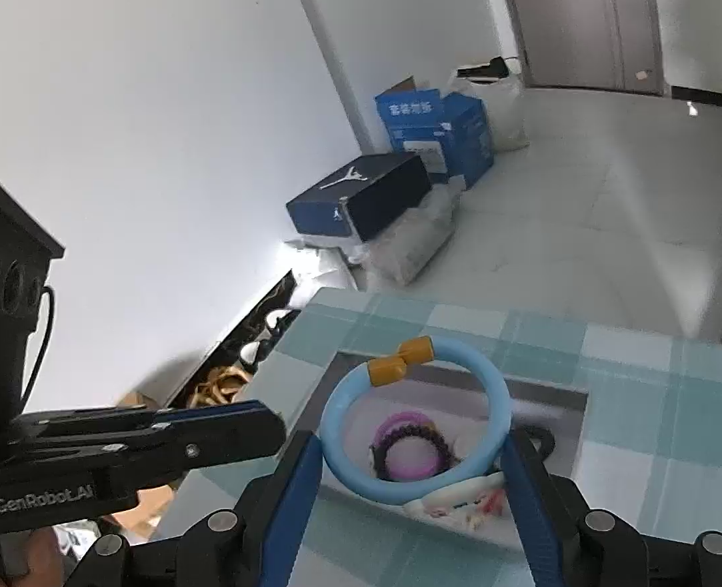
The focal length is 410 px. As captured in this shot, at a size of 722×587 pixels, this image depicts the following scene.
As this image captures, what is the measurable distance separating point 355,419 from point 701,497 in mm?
267

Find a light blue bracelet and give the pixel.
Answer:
[499,397]

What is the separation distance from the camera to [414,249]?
3.512 feet

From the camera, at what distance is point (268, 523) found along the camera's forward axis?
7.4 centimetres

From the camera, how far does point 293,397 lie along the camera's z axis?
37.0cm

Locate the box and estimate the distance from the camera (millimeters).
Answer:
(556,397), 218 millimeters

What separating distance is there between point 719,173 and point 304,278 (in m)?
1.462

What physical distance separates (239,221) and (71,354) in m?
0.574

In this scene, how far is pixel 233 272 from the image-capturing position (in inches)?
43.94

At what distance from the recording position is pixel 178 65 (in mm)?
853

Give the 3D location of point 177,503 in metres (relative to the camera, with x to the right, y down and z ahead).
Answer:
(-0.181, 0.191, 0.325)

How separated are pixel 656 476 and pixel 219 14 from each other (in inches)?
49.14

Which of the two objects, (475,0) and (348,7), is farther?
(475,0)

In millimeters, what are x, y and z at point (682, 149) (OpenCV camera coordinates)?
(1204, -601, 1162)

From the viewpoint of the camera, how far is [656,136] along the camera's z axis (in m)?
1.284

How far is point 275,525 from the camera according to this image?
2.96 inches

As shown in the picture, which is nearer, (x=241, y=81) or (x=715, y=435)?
(x=715, y=435)

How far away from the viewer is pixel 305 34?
108.3 cm

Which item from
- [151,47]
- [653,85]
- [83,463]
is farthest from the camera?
[653,85]
